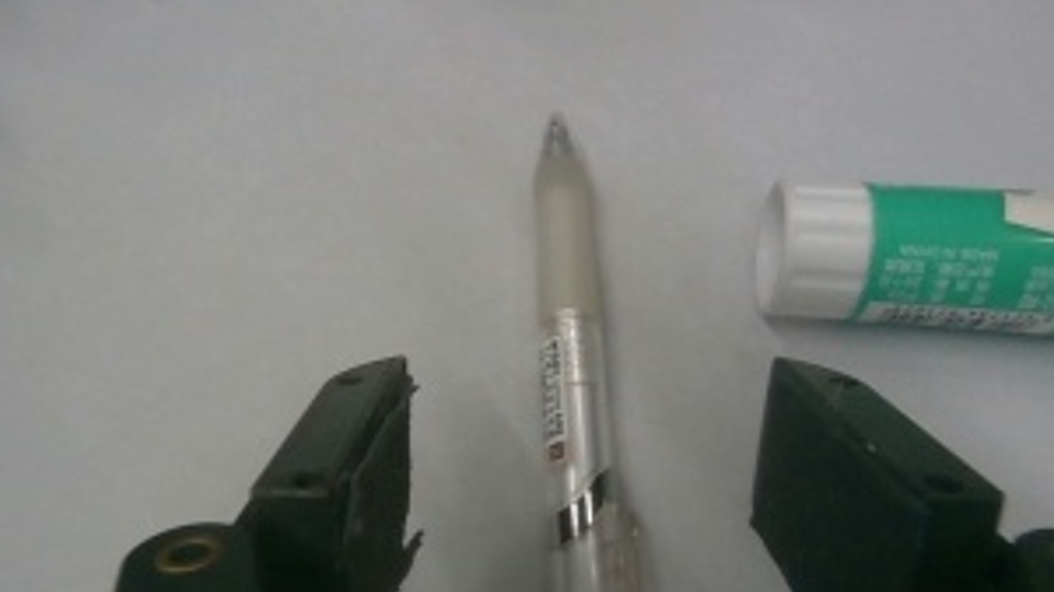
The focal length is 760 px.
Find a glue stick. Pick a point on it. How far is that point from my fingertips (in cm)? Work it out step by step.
Where the fingertips would meet: pixel (570, 422), depth ≈ 11.2 cm
Glue stick: pixel (971, 260), depth ≈ 12.7 cm
Forward = object depth - fingertip depth = 12.7 - 11.2 = 1.5 cm
Right of the fingertips ≈ 6.9 cm
Down from the fingertips ≈ -2.6 cm
Total distance = √(forward² + right² + down²) = √(1.5² + 6.9² + (-2.6)²) = 7.5 cm
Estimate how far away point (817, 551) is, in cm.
8.5
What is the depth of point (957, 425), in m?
0.14
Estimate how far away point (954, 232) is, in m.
0.13
